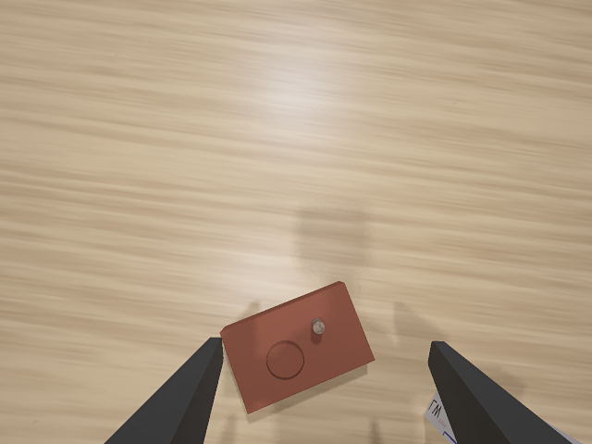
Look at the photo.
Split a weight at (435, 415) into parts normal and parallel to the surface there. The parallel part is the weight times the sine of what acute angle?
about 90 deg
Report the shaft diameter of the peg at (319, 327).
about 0.7 centimetres
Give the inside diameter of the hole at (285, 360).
about 2.3 centimetres
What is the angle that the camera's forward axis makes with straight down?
about 8 deg
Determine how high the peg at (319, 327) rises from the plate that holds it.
about 1.3 centimetres
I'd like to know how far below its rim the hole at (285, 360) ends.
about 0.4 centimetres
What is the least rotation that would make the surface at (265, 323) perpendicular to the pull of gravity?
about 0 deg
